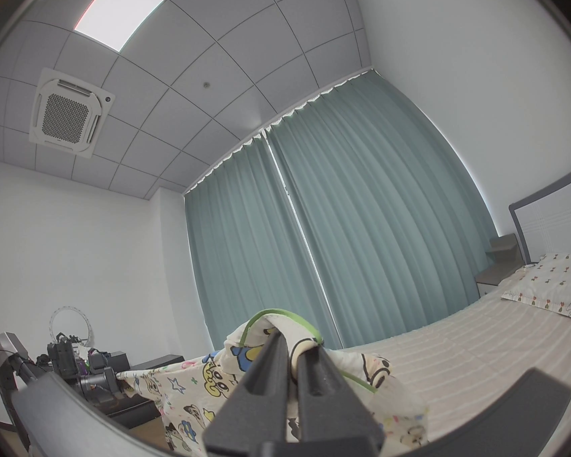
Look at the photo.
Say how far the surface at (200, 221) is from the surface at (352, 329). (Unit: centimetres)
232.4cm

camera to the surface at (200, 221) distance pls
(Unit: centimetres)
237.9cm

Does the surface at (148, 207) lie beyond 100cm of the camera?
yes

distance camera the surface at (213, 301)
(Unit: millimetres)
2029mm

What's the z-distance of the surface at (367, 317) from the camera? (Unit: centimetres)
124.6cm

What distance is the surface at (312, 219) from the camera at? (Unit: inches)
63.5in

